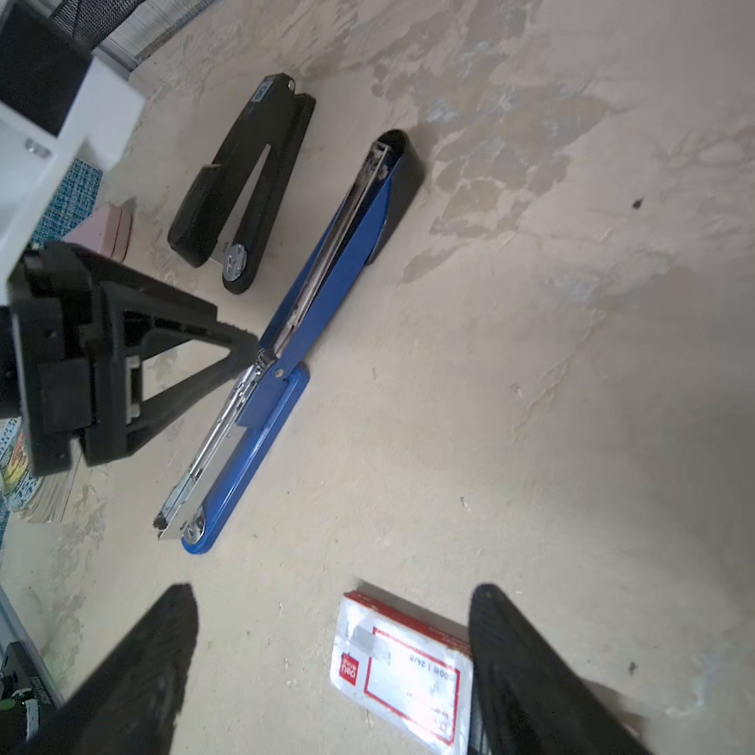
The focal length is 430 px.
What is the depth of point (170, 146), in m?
0.490
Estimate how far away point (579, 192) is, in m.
0.189
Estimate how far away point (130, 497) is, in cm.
38.2
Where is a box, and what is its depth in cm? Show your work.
Position in the image: (399, 667)
Endpoints: (383, 718), (427, 625)
Apparent span = √((427 − 383)² + (718 − 625)²) = 103 px
Actual span ≈ 4.3 cm
Distance = focal length × actual span ÷ apparent span = 430 × 4.3 ÷ 103 = 18.0 cm
